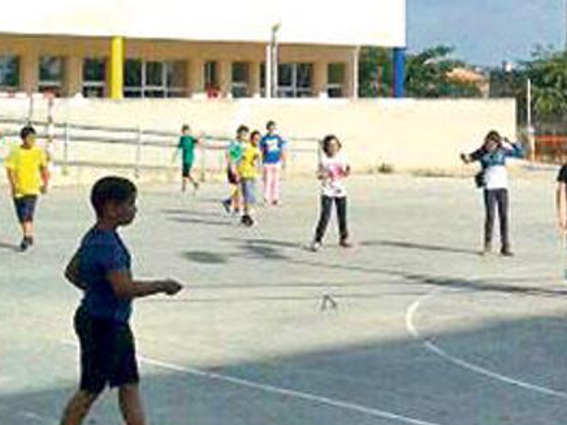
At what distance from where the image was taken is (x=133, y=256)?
18.2m

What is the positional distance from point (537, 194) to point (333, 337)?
22.3 metres

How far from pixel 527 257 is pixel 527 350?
7327mm

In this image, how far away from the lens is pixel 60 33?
153 feet

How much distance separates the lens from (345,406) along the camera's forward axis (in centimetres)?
860

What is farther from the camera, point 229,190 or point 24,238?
point 229,190

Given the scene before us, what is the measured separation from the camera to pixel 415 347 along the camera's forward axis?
1088 cm

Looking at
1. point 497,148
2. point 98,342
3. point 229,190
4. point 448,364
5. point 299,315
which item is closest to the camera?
point 98,342

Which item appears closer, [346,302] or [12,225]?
[346,302]

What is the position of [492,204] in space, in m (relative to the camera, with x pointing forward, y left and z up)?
(18.18, -2.60, 0.10)

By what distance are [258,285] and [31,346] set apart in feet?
14.6

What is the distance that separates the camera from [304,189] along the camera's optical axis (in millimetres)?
34844

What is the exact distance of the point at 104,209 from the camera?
7.04 metres

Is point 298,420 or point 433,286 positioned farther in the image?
point 433,286

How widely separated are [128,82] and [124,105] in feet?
47.3

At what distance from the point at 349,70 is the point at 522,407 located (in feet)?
159

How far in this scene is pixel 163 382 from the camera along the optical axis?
946cm

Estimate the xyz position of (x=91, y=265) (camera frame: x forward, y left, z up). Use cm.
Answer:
(702, 90, -25)

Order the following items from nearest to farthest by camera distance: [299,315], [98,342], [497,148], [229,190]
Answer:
[98,342] → [299,315] → [497,148] → [229,190]

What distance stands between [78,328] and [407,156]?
41032mm

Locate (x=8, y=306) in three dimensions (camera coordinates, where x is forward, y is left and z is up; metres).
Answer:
(13.30, 2.44, -0.83)

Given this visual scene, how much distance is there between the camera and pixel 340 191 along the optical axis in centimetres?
1928

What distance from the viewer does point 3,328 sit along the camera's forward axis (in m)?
11.9
